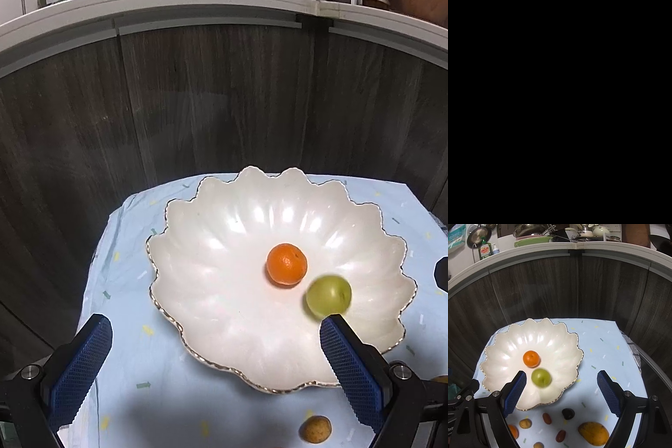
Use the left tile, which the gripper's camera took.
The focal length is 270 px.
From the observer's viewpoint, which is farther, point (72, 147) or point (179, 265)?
point (72, 147)

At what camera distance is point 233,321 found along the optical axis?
263mm

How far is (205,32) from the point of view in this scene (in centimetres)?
37.1

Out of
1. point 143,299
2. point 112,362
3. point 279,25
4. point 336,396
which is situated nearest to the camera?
point 336,396

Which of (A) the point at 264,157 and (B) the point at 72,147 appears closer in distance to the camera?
(B) the point at 72,147

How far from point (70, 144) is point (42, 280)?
0.286 meters

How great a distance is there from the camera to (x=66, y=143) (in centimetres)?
35.0

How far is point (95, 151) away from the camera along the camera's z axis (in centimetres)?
38.8

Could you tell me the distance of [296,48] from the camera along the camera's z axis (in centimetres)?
48.8

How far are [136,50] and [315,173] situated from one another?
0.552 metres

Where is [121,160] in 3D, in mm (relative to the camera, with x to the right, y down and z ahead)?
(-175, -111, 427)

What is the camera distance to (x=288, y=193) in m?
0.357

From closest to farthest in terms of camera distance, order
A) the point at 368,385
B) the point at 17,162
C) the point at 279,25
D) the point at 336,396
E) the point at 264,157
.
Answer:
1. the point at 368,385
2. the point at 336,396
3. the point at 17,162
4. the point at 279,25
5. the point at 264,157

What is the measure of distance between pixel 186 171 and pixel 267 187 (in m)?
0.222

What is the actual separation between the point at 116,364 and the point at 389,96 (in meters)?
0.631

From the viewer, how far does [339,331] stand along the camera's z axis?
89 millimetres

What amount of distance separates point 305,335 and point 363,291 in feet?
0.300

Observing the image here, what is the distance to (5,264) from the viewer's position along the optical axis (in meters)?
0.373

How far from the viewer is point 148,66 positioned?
0.359 metres

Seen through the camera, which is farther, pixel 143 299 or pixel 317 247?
pixel 317 247

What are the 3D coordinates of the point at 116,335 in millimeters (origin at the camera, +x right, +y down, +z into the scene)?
(-115, 117, 250)

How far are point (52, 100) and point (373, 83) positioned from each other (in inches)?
22.99

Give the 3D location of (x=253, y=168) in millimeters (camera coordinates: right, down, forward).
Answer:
(41, -75, 355)
